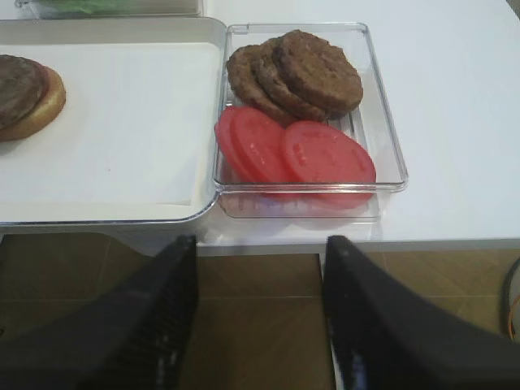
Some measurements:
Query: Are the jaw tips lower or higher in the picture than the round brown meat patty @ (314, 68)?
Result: In the picture, the jaw tips appear lower than the round brown meat patty @ (314, 68).
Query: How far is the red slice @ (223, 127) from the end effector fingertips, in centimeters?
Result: It measures 17.6 cm.
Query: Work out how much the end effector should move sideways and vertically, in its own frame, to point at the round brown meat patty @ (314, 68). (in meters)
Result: Go 0.047 m to the right and 0.034 m up.
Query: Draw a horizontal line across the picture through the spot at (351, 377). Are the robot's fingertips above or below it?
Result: In the picture, the robot's fingertips are above the spot at (351, 377).
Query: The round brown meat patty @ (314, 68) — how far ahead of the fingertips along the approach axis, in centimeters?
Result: Roughly 24.8 cm.
